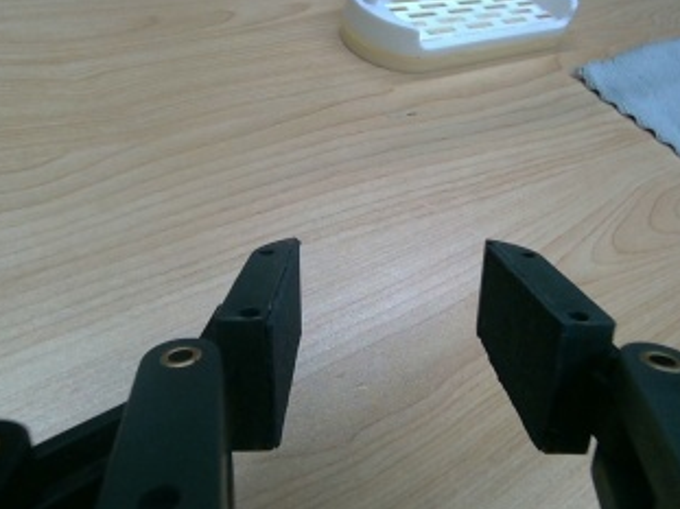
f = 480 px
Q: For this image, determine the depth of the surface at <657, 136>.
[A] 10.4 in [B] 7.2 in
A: A
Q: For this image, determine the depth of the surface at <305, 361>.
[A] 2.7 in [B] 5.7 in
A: B
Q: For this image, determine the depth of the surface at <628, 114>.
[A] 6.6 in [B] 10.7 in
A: B
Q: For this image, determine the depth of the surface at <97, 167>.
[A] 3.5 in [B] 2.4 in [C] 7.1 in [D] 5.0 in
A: C
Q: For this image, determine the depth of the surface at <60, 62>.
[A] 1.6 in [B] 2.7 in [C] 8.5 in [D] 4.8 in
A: C
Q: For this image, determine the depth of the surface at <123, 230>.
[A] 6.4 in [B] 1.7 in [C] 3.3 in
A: A
